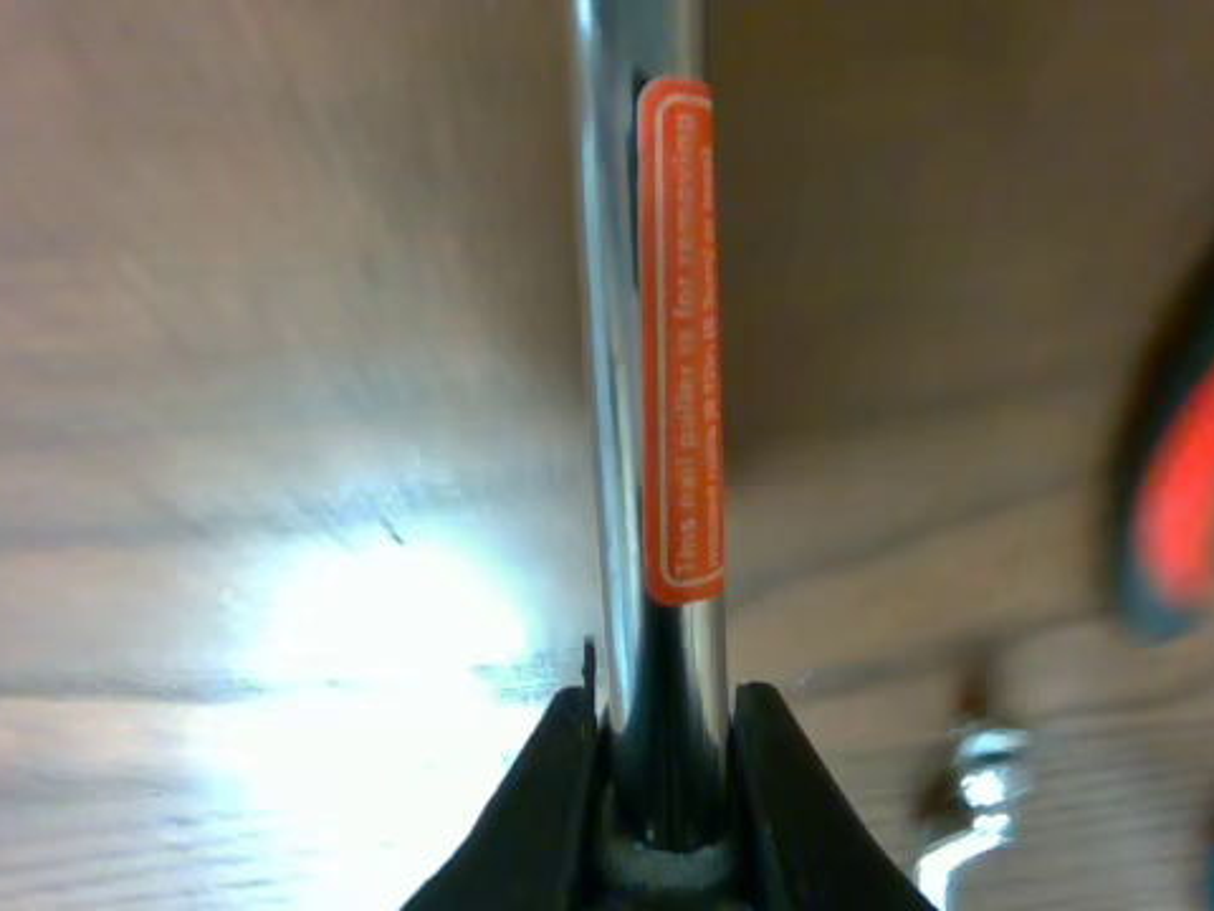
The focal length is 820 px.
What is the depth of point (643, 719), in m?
0.067
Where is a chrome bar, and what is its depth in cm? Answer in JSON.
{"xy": [658, 800], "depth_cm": 6.5}
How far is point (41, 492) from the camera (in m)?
0.128
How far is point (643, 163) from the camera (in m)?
0.064
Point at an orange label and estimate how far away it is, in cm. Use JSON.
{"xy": [676, 102], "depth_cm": 6.4}
